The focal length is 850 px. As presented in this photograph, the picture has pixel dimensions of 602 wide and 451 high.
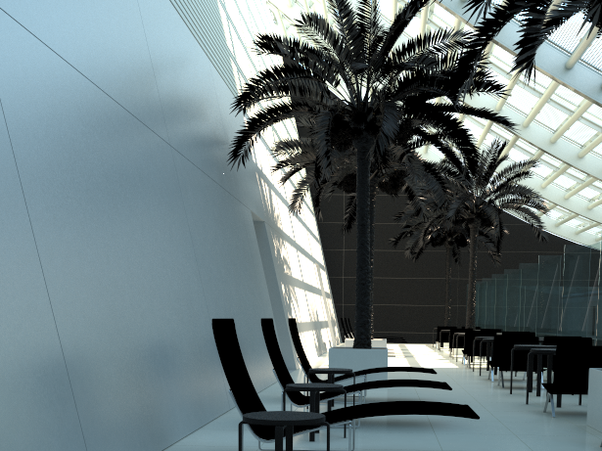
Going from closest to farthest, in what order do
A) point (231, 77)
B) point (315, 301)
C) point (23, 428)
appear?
point (23, 428) < point (231, 77) < point (315, 301)

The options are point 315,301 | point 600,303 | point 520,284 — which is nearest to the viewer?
point 600,303

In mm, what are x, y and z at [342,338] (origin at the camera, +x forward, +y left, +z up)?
(39282, -1868, -5103)

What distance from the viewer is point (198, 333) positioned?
981 cm

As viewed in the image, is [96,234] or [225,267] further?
[225,267]

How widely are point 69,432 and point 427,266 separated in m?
34.6

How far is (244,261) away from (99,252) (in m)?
7.70

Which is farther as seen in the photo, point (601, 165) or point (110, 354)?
point (601, 165)

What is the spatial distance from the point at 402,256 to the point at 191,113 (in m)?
27.3

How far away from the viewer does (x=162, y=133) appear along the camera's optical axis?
10.6 metres

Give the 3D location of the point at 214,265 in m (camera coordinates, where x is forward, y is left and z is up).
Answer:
(11.89, 1.17, -0.55)

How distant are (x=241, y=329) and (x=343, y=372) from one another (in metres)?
2.65

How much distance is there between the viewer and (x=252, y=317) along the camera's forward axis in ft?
46.2

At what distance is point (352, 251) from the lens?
3963cm

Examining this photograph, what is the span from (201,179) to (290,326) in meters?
2.46

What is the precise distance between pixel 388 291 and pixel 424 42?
984 inches

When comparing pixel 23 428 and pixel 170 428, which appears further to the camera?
pixel 170 428

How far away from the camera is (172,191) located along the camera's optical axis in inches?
409

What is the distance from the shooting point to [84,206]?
6.97 meters

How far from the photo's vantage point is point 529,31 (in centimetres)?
818

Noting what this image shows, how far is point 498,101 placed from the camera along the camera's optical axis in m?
26.3

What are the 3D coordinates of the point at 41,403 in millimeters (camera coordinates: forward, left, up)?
(5106, 1555, -1055)

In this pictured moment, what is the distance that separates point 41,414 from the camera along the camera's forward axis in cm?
506
